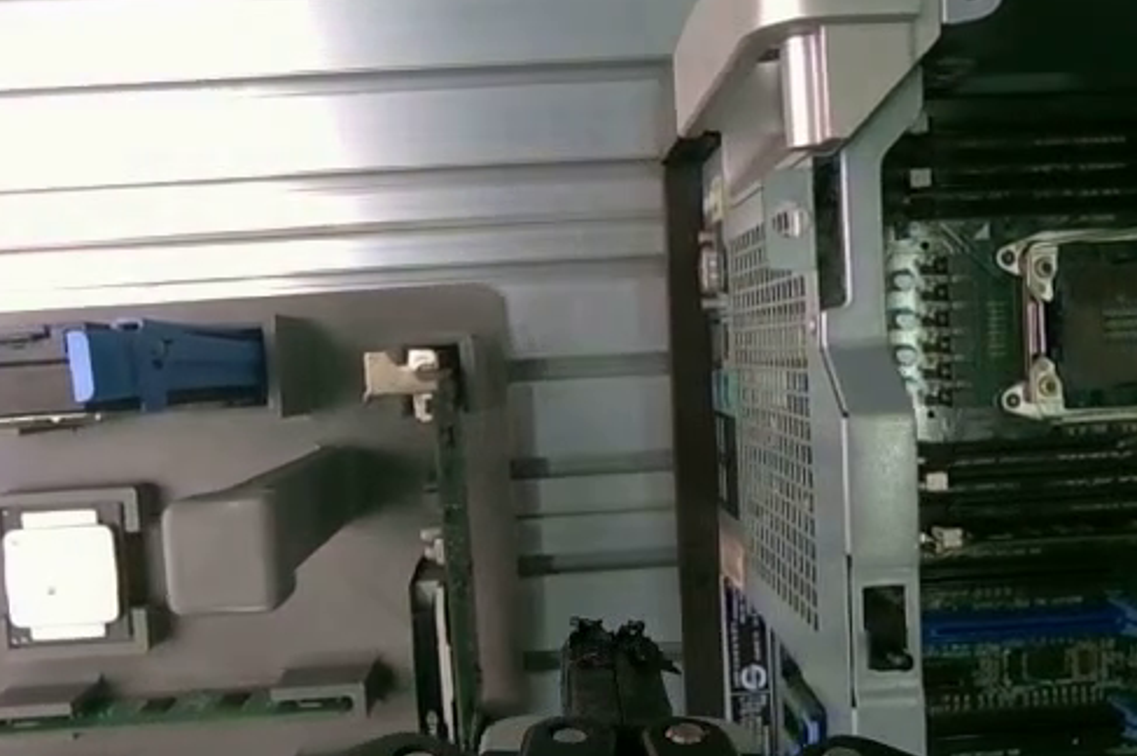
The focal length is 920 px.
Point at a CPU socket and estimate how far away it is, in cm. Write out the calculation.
Position in the image: (1126, 306)
Endpoints: (1115, 232), (1123, 418)
Size in the image = √((1123 - 1115)² + (418 - 232)²) = 186 px
True size ≈ 7.4 cm
Depth = focal length · true size / size in the image = 920 · 7.4 / 186 = 36.6 cm
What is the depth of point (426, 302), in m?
0.368
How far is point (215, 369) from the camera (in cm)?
28.8
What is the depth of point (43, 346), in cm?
21.6
